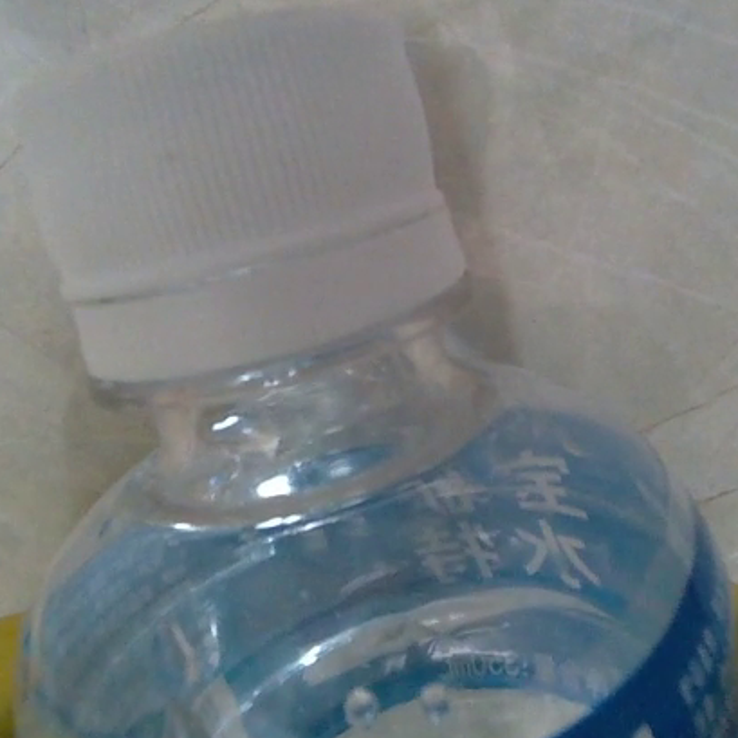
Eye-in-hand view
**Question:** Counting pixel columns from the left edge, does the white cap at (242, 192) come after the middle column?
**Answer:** No

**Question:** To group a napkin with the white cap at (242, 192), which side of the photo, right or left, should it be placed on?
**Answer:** Left

